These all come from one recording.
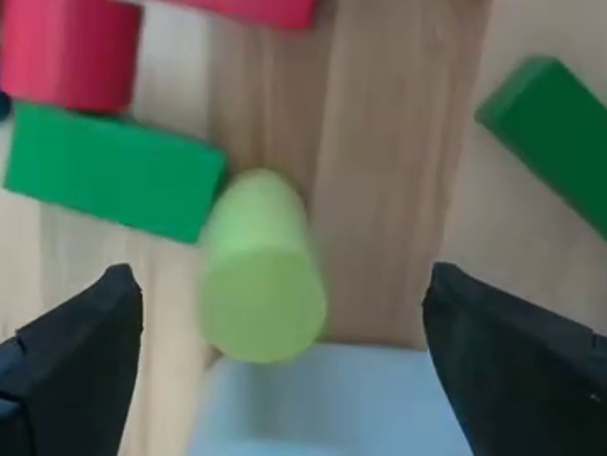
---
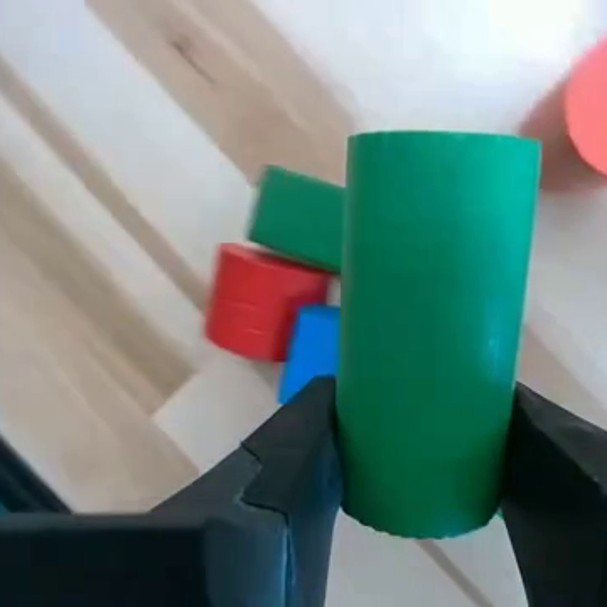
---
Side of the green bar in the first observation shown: right.
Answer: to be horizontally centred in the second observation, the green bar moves left.
